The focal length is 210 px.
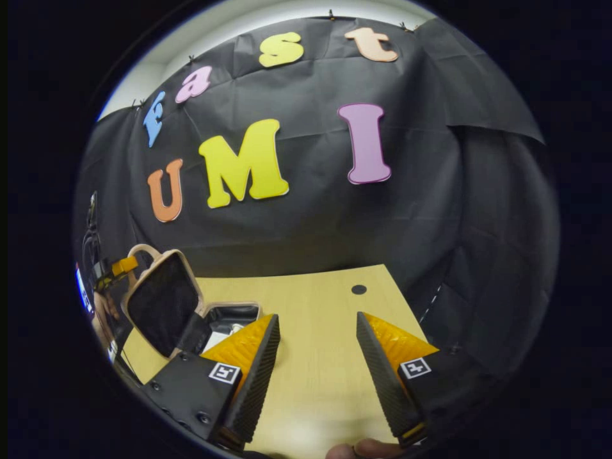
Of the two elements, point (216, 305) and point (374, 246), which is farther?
point (374, 246)

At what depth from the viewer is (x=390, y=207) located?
0.76 metres

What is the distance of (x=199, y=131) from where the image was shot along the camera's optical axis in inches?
27.33

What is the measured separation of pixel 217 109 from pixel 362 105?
559mm

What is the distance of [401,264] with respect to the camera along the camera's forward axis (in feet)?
2.78

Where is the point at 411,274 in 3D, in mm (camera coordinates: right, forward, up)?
(490, 864, -224)

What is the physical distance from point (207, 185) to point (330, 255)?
1.969ft

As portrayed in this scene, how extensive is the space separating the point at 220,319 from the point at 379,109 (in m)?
0.98

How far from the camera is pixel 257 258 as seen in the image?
87.2 cm

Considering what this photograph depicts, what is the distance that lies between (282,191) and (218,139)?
14.28 inches

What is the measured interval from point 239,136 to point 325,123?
32.5 cm

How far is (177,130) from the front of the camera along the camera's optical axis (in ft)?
2.30

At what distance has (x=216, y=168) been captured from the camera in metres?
0.75

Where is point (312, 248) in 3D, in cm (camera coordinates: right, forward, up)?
(2.5, 83.8, -8.5)

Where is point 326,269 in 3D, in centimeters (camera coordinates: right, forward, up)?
(8.6, 86.9, -19.1)

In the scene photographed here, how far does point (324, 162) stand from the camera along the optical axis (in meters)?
0.71

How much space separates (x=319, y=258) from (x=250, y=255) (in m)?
0.29

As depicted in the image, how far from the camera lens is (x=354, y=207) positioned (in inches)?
30.24

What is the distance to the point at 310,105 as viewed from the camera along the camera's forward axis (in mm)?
654
